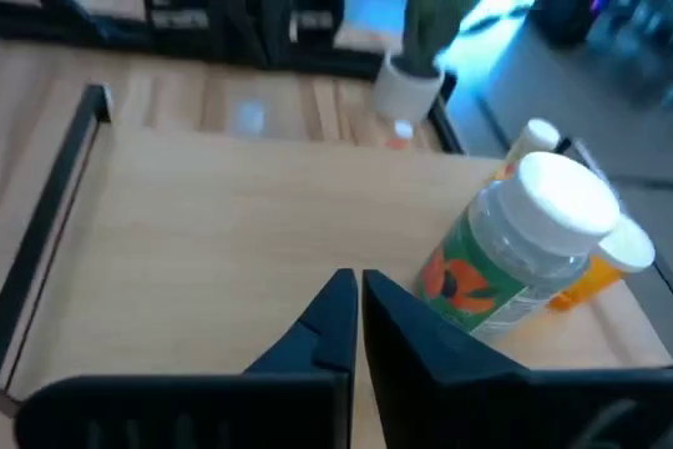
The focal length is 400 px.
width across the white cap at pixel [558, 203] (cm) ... 4
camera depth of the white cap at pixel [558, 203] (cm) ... 17
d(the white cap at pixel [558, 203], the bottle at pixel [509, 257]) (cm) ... 3
